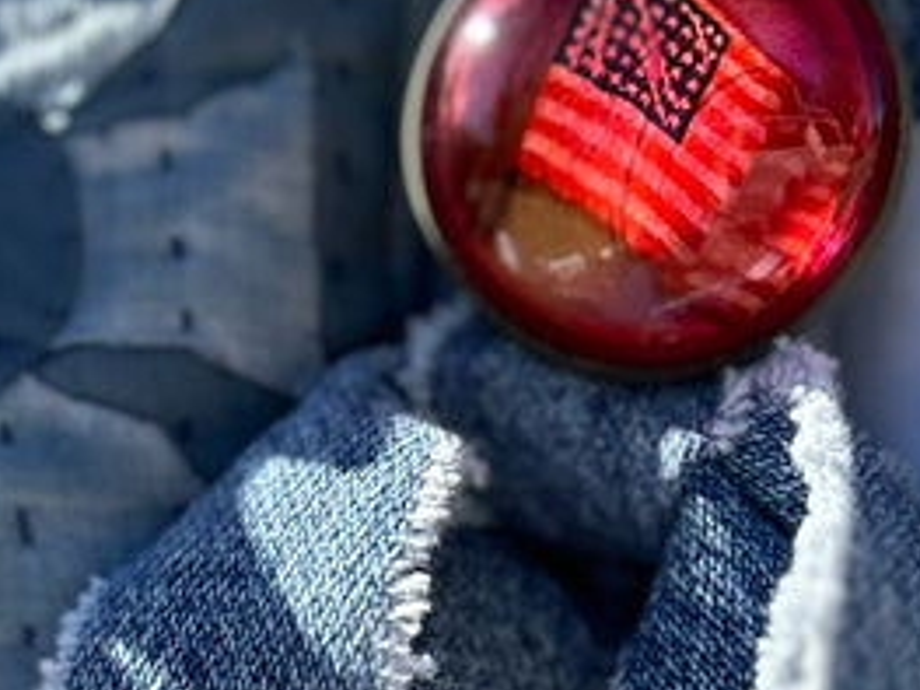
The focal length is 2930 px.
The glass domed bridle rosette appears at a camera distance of 0.225 m.
